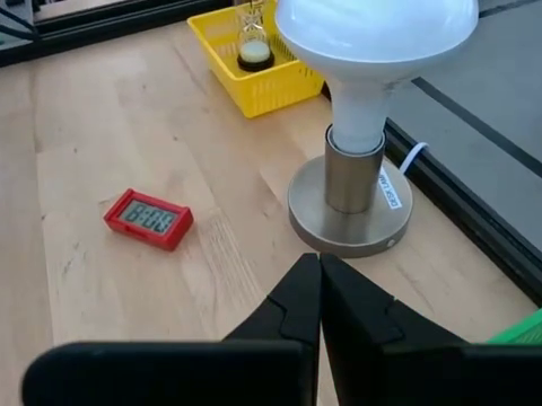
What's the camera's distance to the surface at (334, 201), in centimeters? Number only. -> 27.3
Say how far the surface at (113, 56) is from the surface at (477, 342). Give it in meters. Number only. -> 0.515
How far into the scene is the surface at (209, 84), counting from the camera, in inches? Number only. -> 17.1
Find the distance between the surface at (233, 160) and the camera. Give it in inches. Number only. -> 13.7
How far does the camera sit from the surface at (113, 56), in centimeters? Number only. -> 49.0
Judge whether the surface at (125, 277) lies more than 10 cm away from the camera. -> yes
